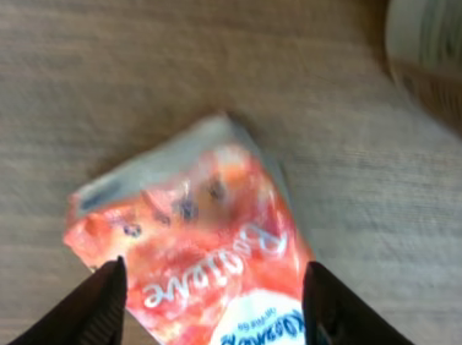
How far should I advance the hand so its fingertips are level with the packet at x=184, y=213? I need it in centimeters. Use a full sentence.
Along where the gripper points, the separation between its tips and the packet at x=184, y=213 is 1 centimeter.
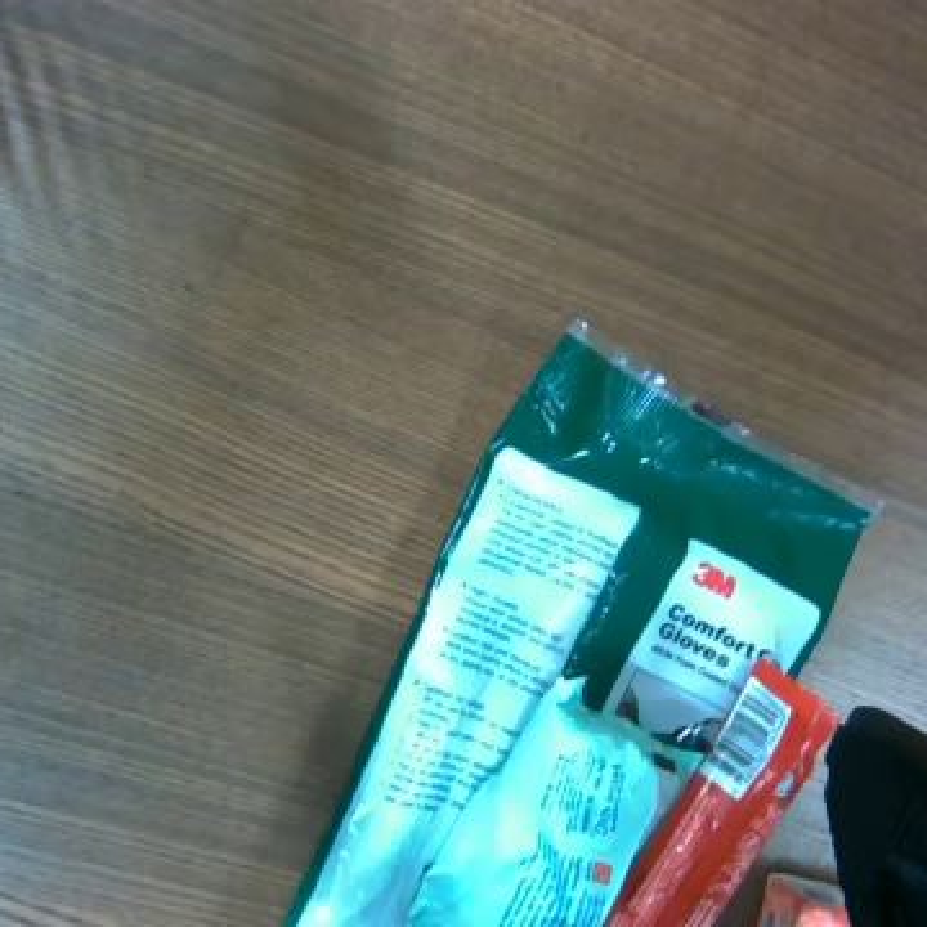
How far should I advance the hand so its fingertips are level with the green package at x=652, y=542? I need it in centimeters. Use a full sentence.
Along where the gripper points, the separation between its tips and the green package at x=652, y=542 is 16 centimeters.
